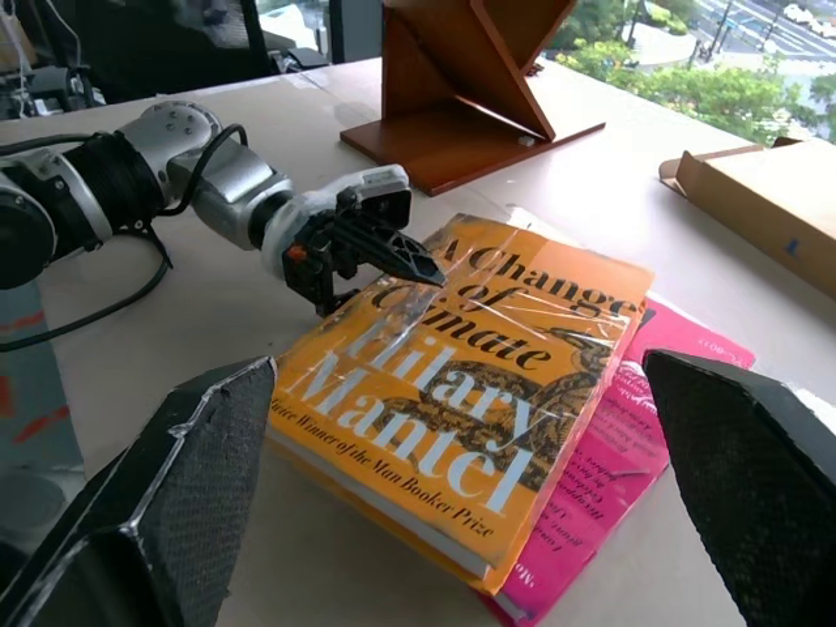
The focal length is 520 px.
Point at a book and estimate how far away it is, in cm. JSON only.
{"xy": [439, 405], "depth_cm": 25.9}
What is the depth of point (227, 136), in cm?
33.8
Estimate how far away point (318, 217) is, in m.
0.315
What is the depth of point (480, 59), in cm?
50.9
